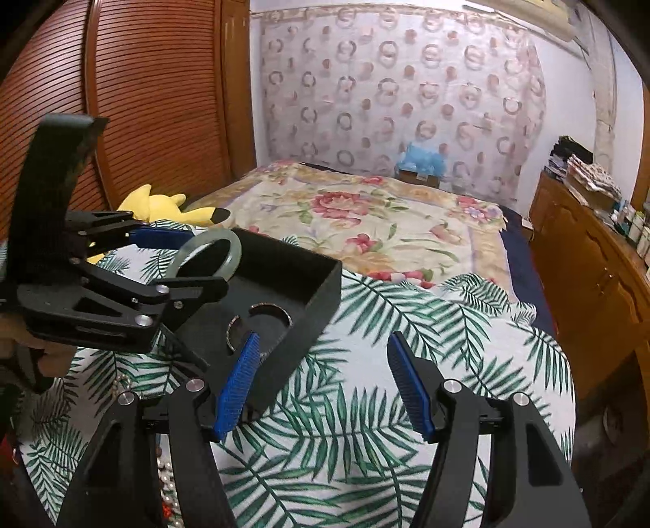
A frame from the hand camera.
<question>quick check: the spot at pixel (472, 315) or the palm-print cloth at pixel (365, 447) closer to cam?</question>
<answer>The palm-print cloth at pixel (365, 447)</answer>
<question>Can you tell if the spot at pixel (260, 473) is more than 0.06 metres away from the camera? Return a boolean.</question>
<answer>True</answer>
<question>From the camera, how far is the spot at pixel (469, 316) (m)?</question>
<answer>~0.224 metres</answer>
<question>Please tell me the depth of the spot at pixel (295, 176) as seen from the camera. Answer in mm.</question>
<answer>~1290 millimetres</answer>
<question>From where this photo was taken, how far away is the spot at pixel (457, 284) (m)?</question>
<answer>~0.547 metres</answer>
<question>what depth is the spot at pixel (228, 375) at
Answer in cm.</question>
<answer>~8.4 centimetres</answer>
